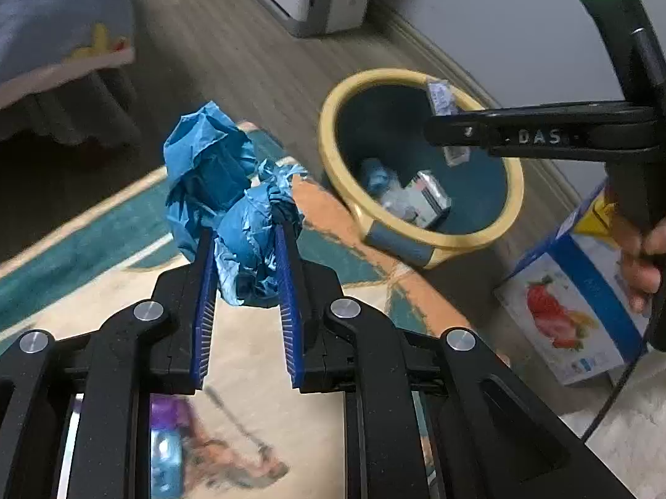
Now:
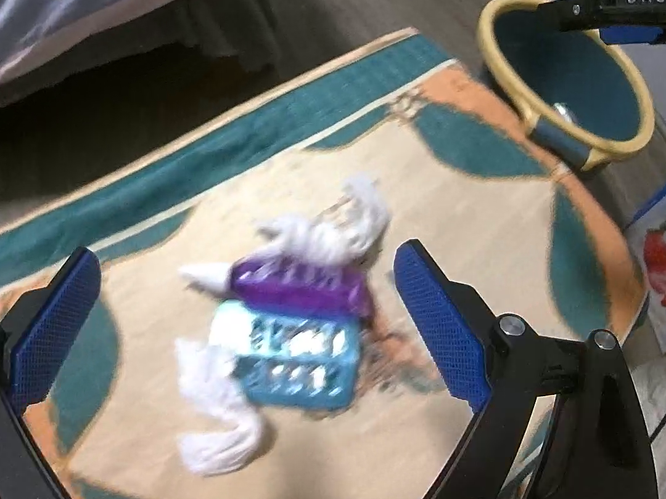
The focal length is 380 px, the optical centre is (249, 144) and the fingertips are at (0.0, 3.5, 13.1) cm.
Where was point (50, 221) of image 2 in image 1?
out of view
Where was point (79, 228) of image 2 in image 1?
out of view
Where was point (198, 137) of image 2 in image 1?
[32, 257]
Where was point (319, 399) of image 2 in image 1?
[154, 492]
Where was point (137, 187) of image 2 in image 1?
out of view
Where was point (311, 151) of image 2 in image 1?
[132, 271]
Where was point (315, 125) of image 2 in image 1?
[137, 243]
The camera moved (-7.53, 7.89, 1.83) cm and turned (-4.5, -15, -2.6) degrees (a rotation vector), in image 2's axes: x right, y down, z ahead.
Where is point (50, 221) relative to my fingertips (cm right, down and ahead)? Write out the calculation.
Same point in image 1: out of view, so can't triangulate
Depth ≈ 29.7 cm
Right of the camera ≈ -17.5 cm
Down from the camera ≈ 6.7 cm
From the fingertips = (right, down, depth) - fingertips = (-17.5, 6.7, 29.7) - (0.0, 3.5, 13.1) = (-17.5, 3.2, 16.6) cm
If I closed now, would that point be between the fingertips? no
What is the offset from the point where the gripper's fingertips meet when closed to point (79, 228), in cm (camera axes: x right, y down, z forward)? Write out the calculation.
Same point in image 1: out of view, so can't triangulate
Depth ≈ 29.3 cm
Right of the camera ≈ -14.4 cm
Down from the camera ≈ 7.1 cm
From the fingertips = (right, down, depth) - fingertips = (-14.4, 7.1, 29.3) - (0.0, 3.5, 13.1) = (-14.4, 3.6, 16.2) cm
If I closed now, would that point be between the fingertips? no
